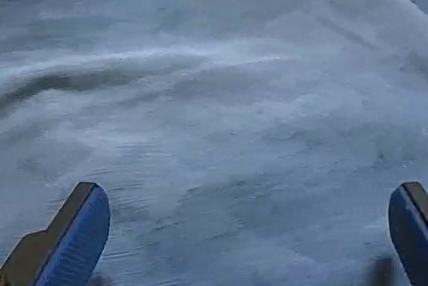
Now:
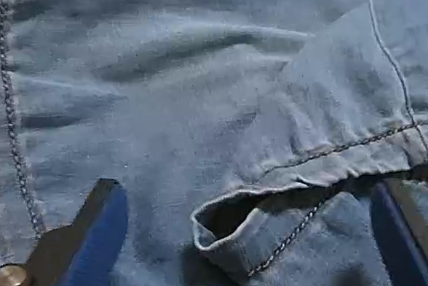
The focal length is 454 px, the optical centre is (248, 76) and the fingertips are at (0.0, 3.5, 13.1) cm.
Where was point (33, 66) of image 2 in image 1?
out of view
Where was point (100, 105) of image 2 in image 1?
out of view
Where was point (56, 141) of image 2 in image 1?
out of view
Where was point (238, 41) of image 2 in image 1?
[45, 85]
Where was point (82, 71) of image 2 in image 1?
out of view
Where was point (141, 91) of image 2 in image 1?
out of view
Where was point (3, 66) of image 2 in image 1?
out of view
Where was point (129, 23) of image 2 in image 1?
out of view
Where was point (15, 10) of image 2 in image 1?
out of view
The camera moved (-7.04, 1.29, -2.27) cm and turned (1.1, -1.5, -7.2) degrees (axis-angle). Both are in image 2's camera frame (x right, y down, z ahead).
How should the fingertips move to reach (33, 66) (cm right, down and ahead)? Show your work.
Same point in image 1: out of view, so can't triangulate
Estimated depth ≈ 14.5 cm
Right of the camera ≈ -7.4 cm
Down from the camera ≈ -0.4 cm
From the fingertips = (right, down, depth) − fingertips = (-7.4, -0.4, 14.5) − (0.0, 3.5, 13.1) = (-7.4, -3.9, 1.4) cm
Would closing now pinch that exact spot? no
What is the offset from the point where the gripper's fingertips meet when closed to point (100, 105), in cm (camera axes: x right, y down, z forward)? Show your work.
Same point in image 1: out of view, so can't triangulate
Estimated depth ≈ 14.9 cm
Right of the camera ≈ -5.0 cm
Down from the camera ≈ 1.0 cm
From the fingertips = (right, down, depth) − fingertips = (-5.0, 1.0, 14.9) − (0.0, 3.5, 13.1) = (-5.0, -2.5, 1.8) cm
Would closing now pinch that exact spot? no
